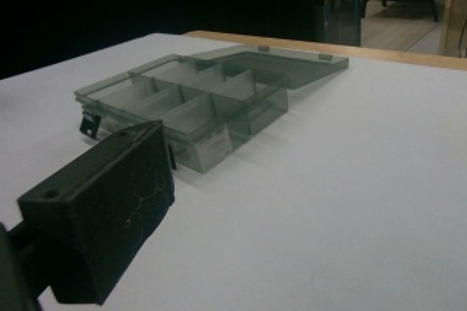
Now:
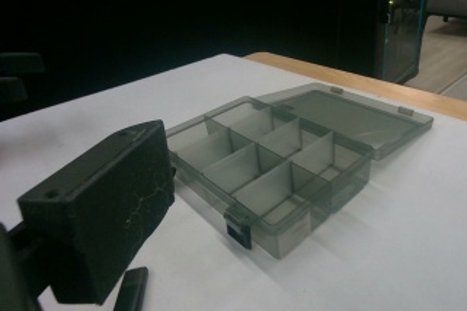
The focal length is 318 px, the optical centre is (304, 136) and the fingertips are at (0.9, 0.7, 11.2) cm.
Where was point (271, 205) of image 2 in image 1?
[193, 127]
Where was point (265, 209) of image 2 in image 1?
[187, 130]
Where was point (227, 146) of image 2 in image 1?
[154, 94]
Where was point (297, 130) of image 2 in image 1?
[221, 74]
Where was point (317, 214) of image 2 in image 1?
[237, 135]
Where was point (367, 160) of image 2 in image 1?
[281, 87]
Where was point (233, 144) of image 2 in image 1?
[157, 89]
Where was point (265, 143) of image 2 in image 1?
[188, 84]
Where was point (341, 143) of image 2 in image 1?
[261, 79]
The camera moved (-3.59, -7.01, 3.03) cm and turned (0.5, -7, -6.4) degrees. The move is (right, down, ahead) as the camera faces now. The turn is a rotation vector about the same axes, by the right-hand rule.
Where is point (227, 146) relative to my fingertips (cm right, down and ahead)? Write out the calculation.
Same point in image 1: (154, 94)
Lens distortion: small
Without the rotation = (154, 94) rotated by (-0.5, 7, 6.4) degrees = (204, 85)
Shift in y = 85 - 146 = -61 px
Pixels from centre = 85 - 136 = -51 px
Depth = (focal length * move down - pixels from centre * move ahead) / shift = (318 * (-7.01) - (-51) * 3.03) / (-61) = (-2229.18 - (-154.53)) / (-61) = -2074.65 / (-61) = 34.0 cm
Right of the camera = (x - centre x) * depth / focal length = (227 - 304) * 34.0 / 318 = -8.2 cm
Down from the camera = (y - centre y) * depth / focal length = (146 - 136) * 34.0 / 318 = 1.1 cm
From the fingertips = (right, down, depth) - fingertips = (-8.2, 1.1, 34.0) - (0.9, 0.7, 11.2) = (-9.1, 0.4, 22.8) cm
Is that point where the fingertips would close? no
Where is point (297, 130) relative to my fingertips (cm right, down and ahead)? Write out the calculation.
Same point in image 1: (221, 74)
Lens distortion: small
Without the rotation = (221, 74) rotated by (-0.5, 7, 6.4) degrees = (268, 72)
Shift in y = 72 - 130 = -58 px
Pixels from centre = 72 - 136 = -64 px
Depth = (focal length * move down - pixels from centre * move ahead) / shift = (318 * (-7.01) - (-64) * 3.03) / (-58) = (-2229.18 - (-193.92)) / (-58) = -2035.26 / (-58) = 35.1 cm
Right of the camera = (x - centre x) * depth / focal length = (297 - 304) * 35.1 / 318 = -0.8 cm
Down from the camera = (y - centre y) * depth / focal length = (130 - 136) * 35.1 / 318 = -0.7 cm
From the fingertips = (right, down, depth) - fingertips = (-0.8, -0.7, 35.1) - (0.9, 0.7, 11.2) = (-1.7, -1.4, 23.9) cm
Is that point where the fingertips would close? no
